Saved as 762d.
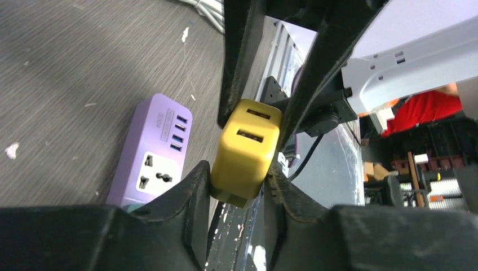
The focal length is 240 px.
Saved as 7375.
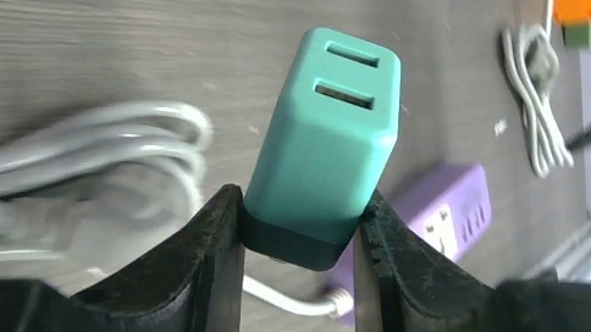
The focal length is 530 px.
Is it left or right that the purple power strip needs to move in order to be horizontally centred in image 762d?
right
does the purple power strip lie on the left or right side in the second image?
right
